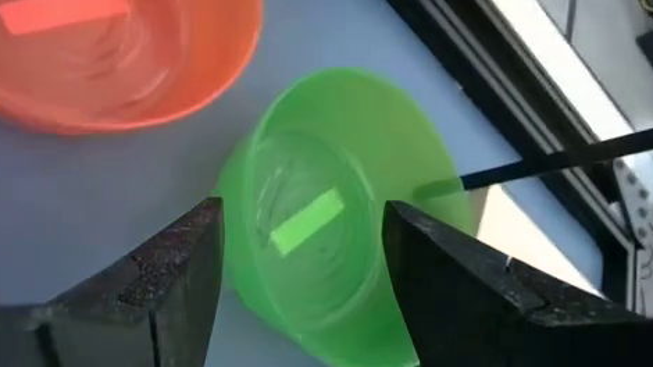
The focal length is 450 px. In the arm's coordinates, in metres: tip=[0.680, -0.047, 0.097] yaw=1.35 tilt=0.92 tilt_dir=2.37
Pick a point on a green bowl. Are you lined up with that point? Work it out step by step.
Green bowl: at (342, 152)
Where the gripper would land if lowered straight down: (162, 258)
Gap right in the picture ≈ 0.084 m
Gap up in the picture ≈ 0.057 m
Picture right, in the arm's axes = (cos(yaw), sin(yaw)) = (cos(1.35), sin(1.35)) = (0.219, 0.976)
Picture up, in the arm's axes = (-sin(yaw), cos(yaw)) = (-0.976, 0.219)
Move = gap right * picture right + gap up * picture up = 0.084 * (0.219, 0.976) + 0.057 * (-0.976, 0.219) = (-0.037, 0.094) m
New position = tip + move = (0.680, -0.047) + (-0.037, 0.094) = (0.643, 0.047) m
Distance to move = sqrt((-0.037)^2 + 0.094^2) = 0.101 m
Lined up (within 0.02 m)? 0.101 >= 0.02, so no
